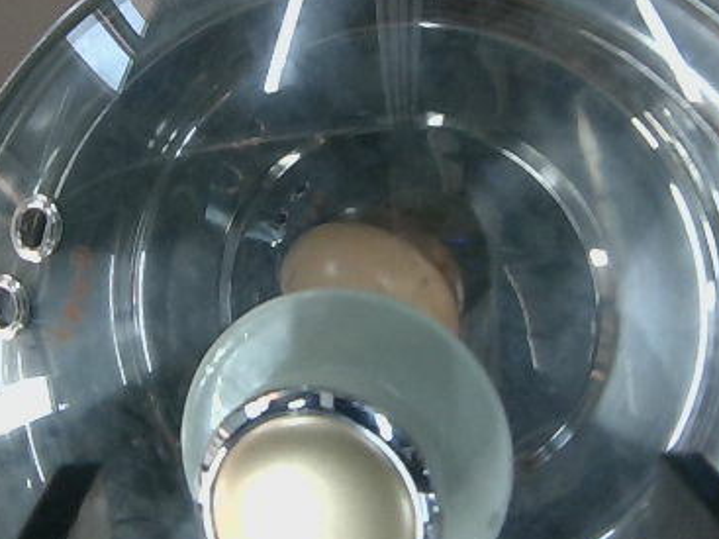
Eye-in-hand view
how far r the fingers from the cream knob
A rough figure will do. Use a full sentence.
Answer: The cream knob lies roughly 13 millimeters from the fingertips.
